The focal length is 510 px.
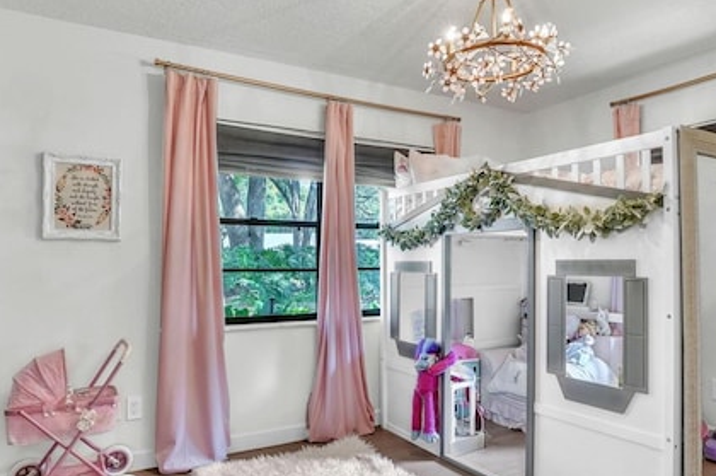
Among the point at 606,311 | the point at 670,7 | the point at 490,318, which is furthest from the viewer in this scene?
the point at 490,318

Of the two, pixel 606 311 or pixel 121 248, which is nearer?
pixel 606 311

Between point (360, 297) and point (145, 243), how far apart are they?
1.54 metres

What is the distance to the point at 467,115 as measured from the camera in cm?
454

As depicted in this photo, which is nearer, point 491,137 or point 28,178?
point 28,178

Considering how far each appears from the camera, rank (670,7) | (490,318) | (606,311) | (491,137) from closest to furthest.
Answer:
(606,311) < (670,7) < (490,318) < (491,137)

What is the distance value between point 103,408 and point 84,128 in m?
1.62

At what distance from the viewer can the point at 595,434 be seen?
7.57ft

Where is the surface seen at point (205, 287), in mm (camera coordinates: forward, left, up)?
(3170, 946, -315)

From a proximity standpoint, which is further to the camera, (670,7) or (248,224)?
(248,224)

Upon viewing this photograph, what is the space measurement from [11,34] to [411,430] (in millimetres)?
3407

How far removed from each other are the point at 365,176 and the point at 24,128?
85.2 inches

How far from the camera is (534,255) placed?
2.67m

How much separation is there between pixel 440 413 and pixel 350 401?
71cm

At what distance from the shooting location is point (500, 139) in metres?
4.72

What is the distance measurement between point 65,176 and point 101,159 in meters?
0.22

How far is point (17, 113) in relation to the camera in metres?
2.93

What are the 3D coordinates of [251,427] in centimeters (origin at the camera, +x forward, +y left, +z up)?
(342, 73, -130)

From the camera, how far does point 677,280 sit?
208 centimetres

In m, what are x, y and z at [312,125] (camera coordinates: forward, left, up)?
(3.75, 0.32, 0.80)

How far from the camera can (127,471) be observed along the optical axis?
9.61 feet

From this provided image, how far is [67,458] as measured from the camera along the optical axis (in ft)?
9.01

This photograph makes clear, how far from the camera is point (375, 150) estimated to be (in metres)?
3.98
